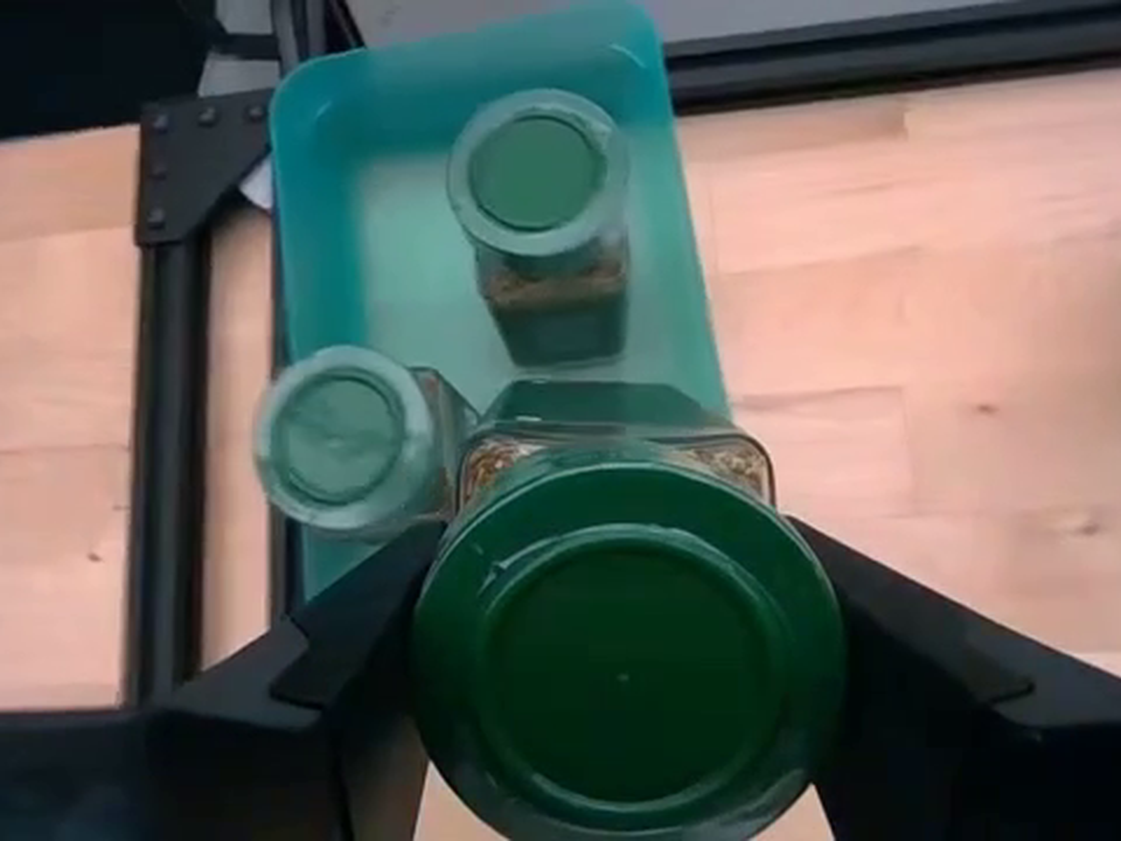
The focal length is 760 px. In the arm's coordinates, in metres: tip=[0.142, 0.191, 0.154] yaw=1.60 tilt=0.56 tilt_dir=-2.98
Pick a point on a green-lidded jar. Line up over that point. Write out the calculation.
Green-lidded jar: pixel (631, 641)
Where the gripper would land: (589, 559)
Gap right in the image ≈ 0.004 m
Gap up in the image ≈ -0.009 m
Image right, in the arm's axes = (cos(yaw), sin(yaw)) = (cos(1.60), sin(1.60)) = (-0.029, 1.000)
Image up, in the arm's axes = (-sin(yaw), cos(yaw)) = (-1.000, -0.029)
Move = gap right × image right + gap up × image up = 0.004 × (-0.029, 1.000) + (-0.009) × (-1.000, -0.029) = (0.009, 0.004) m
New position = tip + move = (0.142, 0.191) + (0.009, 0.004) = (0.151, 0.195) m
Distance to move = √(0.009² + 0.004²) = 0.010 m
Already lined up (within 0.02 m)? 0.010 < 0.02, so yes
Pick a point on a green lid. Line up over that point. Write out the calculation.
Green lid: pixel (538, 164)
Where the gripper would land: (589, 559)
Gap right in the image ≈ -0.010 m
Gap up in the image ≈ 0.094 m
Image right, in the arm's axes = (cos(yaw), sin(yaw)) = (cos(1.60), sin(1.60)) = (-0.029, 1.000)
Image up, in the arm's axes = (-sin(yaw), cos(yaw)) = (-1.000, -0.029)
Move = gap right × image right + gap up × image up = -0.010 × (-0.029, 1.000) + 0.094 × (-1.000, -0.029) = (-0.094, -0.013) m
New position = tip + move = (0.142, 0.191) + (-0.094, -0.013) = (0.048, 0.178) m
Distance to move = √((-0.094)² + (-0.013)²) = 0.095 m
Already lined up (within 0.02 m)? 0.095 ≥ 0.02, so no
